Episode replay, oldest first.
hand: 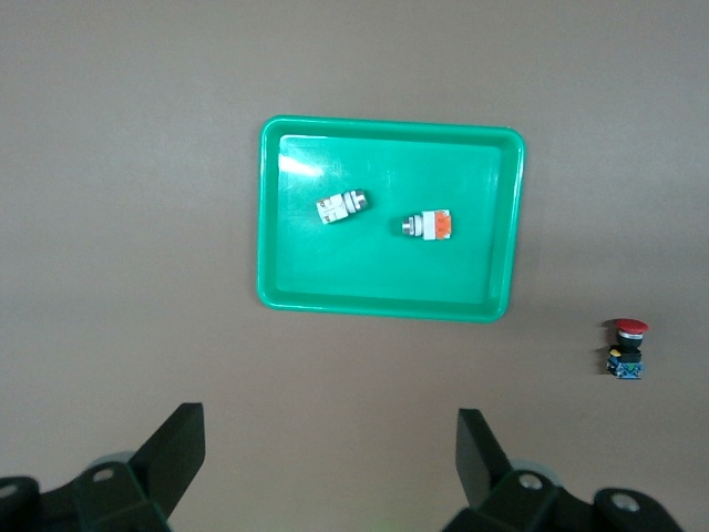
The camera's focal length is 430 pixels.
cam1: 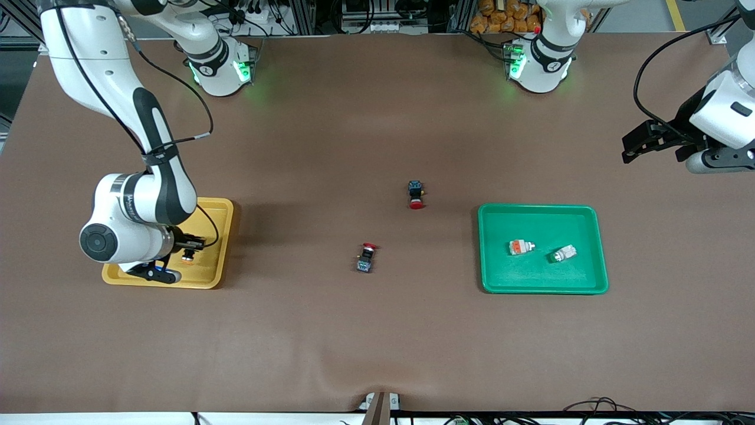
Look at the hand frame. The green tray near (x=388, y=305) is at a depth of 23.2 inches.
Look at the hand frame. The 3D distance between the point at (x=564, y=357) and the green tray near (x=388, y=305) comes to 10.4 inches.
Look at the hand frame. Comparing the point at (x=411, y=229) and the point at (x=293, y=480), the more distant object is the point at (x=293, y=480).
